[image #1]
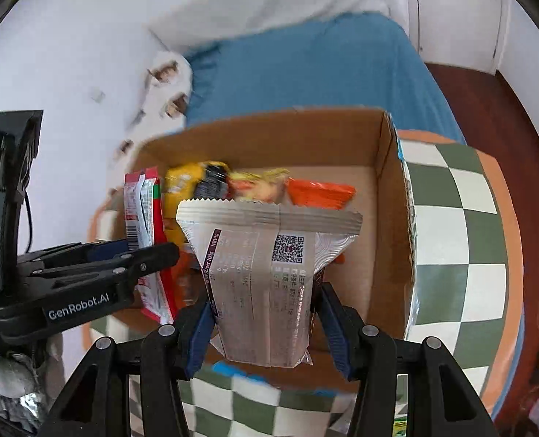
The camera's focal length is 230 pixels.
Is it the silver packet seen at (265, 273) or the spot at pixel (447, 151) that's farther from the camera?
It would be the spot at pixel (447, 151).
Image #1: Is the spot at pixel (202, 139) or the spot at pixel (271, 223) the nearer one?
It looks like the spot at pixel (271, 223) is nearer.
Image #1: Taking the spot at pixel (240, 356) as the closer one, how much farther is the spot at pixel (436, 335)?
That's about 0.100 m.
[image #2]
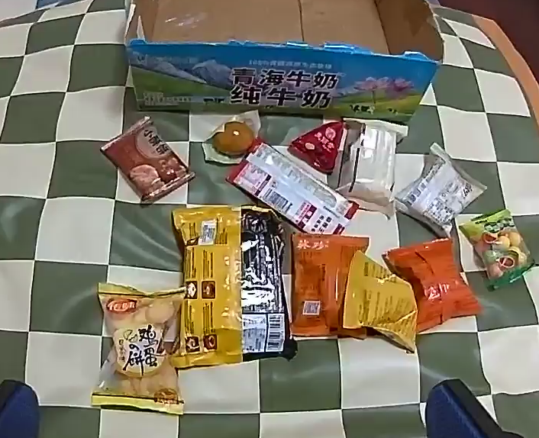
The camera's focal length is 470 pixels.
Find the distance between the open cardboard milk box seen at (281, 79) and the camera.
Maybe 0.445 m.
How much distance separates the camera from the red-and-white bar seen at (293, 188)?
0.460 m.
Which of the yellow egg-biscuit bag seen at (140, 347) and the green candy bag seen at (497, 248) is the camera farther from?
The green candy bag is more distant.
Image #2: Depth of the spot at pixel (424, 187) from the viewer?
It's 0.478 m away.
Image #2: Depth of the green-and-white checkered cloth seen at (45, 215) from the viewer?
Close to 0.418 m.
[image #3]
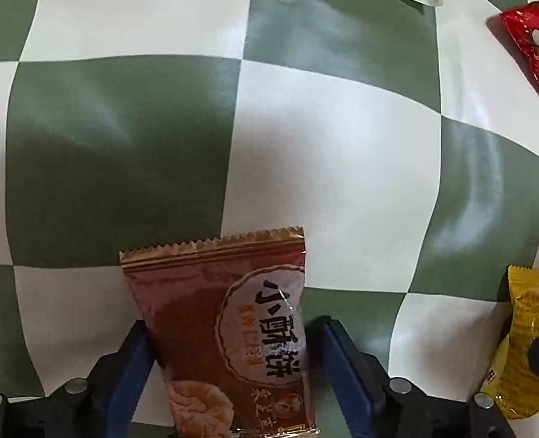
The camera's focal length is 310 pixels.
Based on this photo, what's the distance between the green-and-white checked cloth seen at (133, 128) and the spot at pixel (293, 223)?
0.060 m
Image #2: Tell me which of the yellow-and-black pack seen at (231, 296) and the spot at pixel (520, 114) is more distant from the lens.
Farther: the spot at pixel (520, 114)
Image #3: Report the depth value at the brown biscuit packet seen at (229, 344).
Roughly 0.094 m.
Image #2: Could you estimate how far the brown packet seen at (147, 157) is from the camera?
Around 0.457 m.
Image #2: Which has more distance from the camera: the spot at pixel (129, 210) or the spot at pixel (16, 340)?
The spot at pixel (129, 210) is the farther one.
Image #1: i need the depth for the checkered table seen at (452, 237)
The depth is 0.223 m.
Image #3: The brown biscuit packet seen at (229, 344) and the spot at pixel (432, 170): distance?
They're about 0.097 m apart.
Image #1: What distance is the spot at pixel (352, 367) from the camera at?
Approximately 0.059 m.
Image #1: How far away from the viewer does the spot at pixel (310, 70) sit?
I'd estimate 0.830 m.
